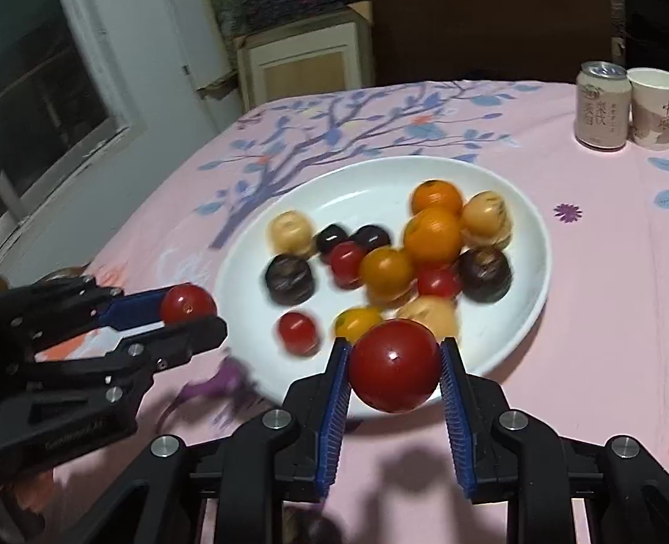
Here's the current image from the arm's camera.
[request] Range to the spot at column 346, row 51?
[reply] Depth: 47.4 inches.
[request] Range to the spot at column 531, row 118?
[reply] Depth: 15.7 inches.
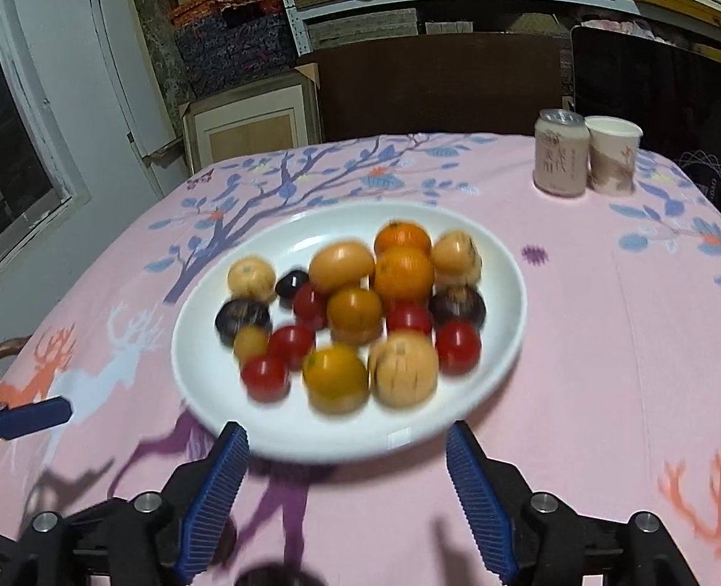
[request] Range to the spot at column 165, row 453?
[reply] Depth: 8.8 inches.
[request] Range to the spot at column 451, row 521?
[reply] Depth: 6.5 inches.
